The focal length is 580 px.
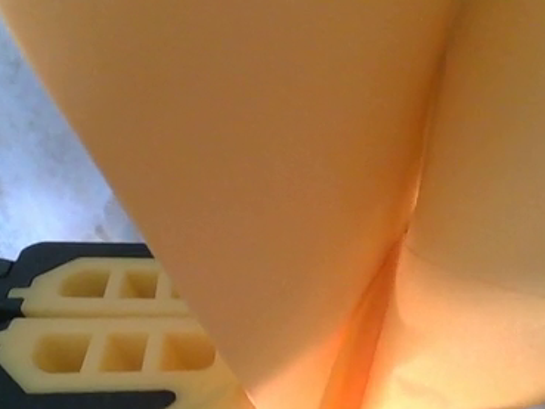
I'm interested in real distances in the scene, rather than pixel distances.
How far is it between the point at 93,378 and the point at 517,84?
0.265ft

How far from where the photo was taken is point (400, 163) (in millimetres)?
89

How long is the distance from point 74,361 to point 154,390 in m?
0.022

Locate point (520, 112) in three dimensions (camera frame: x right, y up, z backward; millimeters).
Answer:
(33, 12, -78)

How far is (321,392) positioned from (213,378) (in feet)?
0.066

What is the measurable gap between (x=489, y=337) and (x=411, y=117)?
0.034 m

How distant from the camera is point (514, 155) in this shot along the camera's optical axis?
0.080 m

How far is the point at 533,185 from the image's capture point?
79 mm

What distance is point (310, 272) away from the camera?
0.303 ft

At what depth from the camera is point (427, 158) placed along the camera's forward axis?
0.089 m

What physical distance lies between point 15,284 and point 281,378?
2.47 inches

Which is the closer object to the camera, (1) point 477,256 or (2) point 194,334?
(1) point 477,256

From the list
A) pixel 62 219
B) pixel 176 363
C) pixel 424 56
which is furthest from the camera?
pixel 62 219

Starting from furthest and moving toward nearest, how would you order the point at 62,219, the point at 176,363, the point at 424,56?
the point at 62,219
the point at 176,363
the point at 424,56

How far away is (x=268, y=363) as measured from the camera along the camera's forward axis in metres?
0.098

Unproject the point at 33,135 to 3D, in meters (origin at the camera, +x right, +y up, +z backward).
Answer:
(-0.094, 0.027, -0.229)

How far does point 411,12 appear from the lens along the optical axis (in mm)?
79

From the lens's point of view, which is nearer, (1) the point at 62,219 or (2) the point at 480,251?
(2) the point at 480,251

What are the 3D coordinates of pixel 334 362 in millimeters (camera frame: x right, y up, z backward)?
(11, -29, -103)

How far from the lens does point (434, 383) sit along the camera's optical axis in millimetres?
90

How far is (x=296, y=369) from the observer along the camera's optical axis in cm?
10.0

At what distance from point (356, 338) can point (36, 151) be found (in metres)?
0.179

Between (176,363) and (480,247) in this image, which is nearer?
(480,247)
